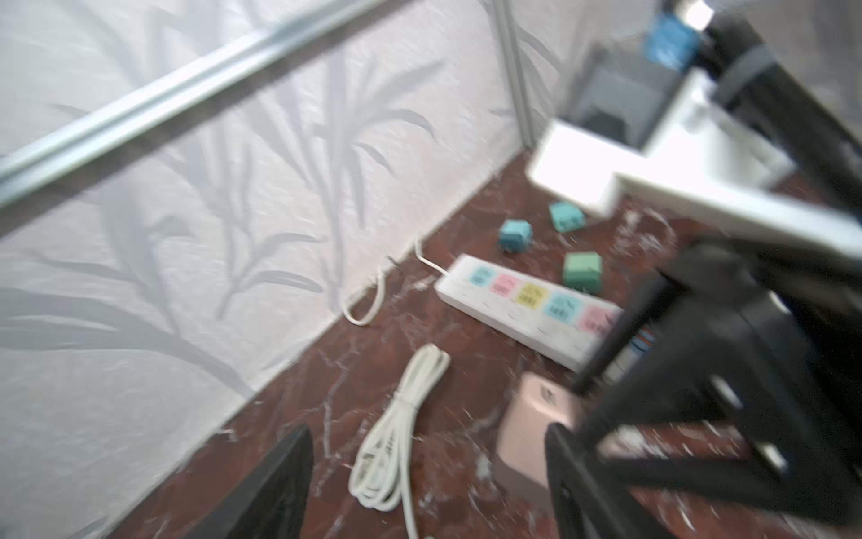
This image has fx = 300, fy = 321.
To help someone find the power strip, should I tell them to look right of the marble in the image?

Yes

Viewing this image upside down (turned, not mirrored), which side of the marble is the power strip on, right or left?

Left

